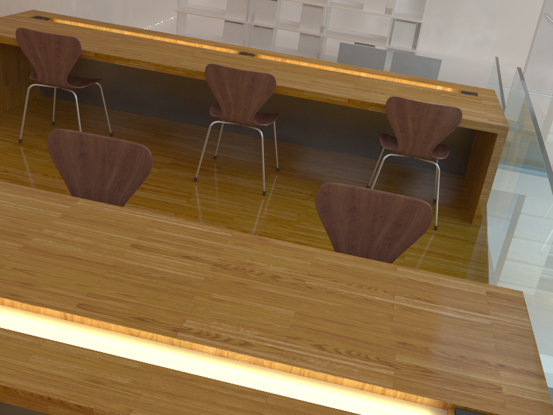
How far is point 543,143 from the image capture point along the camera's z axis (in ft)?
7.87

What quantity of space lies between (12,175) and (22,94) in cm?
119

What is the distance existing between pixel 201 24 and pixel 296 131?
6827mm

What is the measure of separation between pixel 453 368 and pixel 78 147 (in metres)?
1.47

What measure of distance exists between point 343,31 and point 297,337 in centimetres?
624

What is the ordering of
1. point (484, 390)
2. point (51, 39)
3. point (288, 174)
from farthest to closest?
point (288, 174), point (51, 39), point (484, 390)

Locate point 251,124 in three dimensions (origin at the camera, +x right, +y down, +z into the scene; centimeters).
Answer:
(-13, -46, 333)

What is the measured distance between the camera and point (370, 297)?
63.3 inches

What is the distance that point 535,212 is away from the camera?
2.15 m

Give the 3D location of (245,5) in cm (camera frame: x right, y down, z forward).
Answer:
(-36, -236, 702)

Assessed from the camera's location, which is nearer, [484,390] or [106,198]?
[484,390]

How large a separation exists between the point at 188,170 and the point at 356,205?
1.80m

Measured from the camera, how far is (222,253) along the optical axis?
1.72 metres

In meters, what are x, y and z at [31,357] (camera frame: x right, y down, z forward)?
(-0.50, 0.31, 1.28)

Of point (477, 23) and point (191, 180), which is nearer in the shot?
point (191, 180)

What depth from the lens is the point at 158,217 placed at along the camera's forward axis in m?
1.86

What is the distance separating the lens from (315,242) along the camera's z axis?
304 centimetres

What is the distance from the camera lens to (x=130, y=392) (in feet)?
4.02

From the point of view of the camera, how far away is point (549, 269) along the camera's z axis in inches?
69.4

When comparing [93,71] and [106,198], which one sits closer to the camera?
[106,198]

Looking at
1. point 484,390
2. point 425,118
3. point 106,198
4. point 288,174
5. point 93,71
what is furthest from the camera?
point 93,71

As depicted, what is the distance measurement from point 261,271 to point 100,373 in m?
0.54

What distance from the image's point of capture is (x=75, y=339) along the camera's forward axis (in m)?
1.38
